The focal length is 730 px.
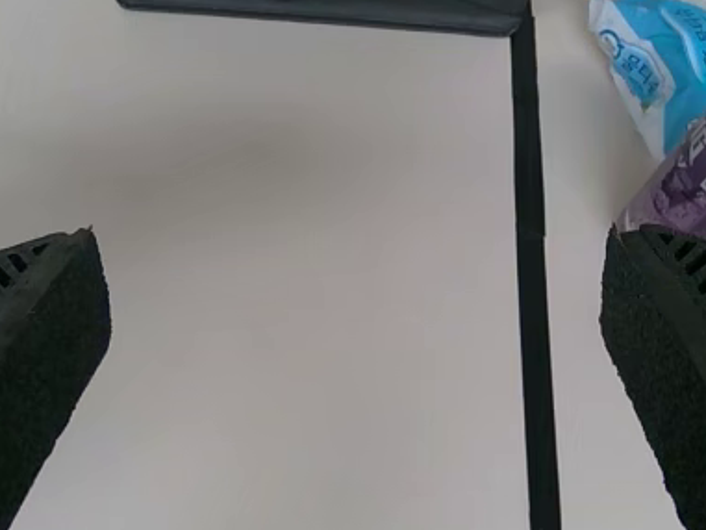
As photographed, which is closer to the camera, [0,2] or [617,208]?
[617,208]

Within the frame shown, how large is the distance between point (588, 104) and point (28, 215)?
379 millimetres

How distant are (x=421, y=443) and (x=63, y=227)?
0.843ft

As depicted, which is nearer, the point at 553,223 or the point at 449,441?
the point at 449,441

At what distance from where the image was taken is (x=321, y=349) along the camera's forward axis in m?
0.44

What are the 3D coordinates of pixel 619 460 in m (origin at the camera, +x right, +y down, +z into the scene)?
(0.154, 0.112, 0.418)

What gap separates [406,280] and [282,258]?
7.8 centimetres

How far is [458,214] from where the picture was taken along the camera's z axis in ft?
1.54

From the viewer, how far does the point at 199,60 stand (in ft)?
1.66

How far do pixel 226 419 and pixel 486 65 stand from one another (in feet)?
0.97

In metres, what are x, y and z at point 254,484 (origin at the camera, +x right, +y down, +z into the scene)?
(-0.053, 0.120, 0.415)

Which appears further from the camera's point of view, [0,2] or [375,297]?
[0,2]

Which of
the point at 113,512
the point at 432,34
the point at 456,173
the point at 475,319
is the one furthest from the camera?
the point at 432,34

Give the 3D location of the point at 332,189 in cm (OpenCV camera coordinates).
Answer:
(-1.3, -4.9, 47.5)

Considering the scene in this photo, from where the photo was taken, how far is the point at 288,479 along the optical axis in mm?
416

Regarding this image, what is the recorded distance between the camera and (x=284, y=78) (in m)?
0.50

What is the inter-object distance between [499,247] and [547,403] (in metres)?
0.10

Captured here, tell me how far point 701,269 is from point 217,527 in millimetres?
361

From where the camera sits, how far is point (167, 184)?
1.561ft

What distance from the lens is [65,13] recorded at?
0.52 metres

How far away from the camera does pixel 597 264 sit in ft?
1.50

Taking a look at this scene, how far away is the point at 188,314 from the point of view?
44.8cm

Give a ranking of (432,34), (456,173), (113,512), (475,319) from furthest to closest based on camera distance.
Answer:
(432,34) → (456,173) → (475,319) → (113,512)
